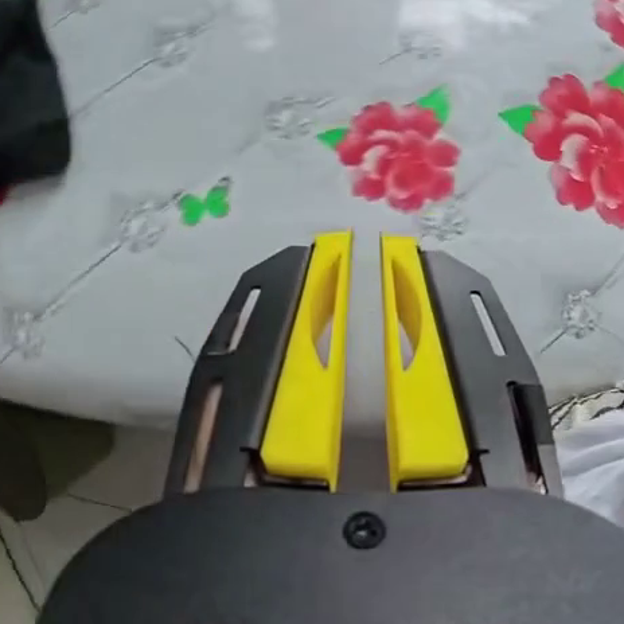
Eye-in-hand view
- Estimate the extra distance from the camera to the surface at (339,100) compared with the surface at (280,420). Answer in centimetres.
- 15 cm
- Say the depth of the surface at (538,89). Answer in centimetres.
- 21 cm
- what is distance of the surface at (620,47) to the camera
Answer in centimetres.
- 20 cm
